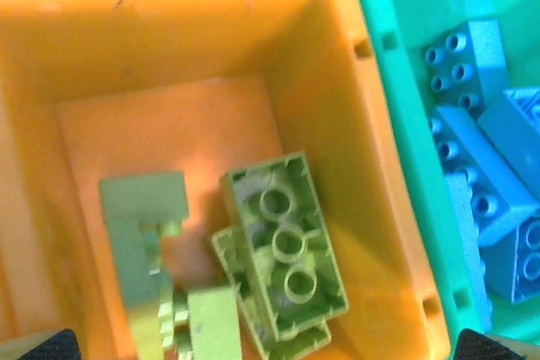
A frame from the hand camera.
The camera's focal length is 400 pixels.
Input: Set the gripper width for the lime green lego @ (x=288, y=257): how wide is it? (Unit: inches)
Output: 1.3 inches.
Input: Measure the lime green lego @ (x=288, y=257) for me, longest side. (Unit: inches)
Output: 2.5 inches.
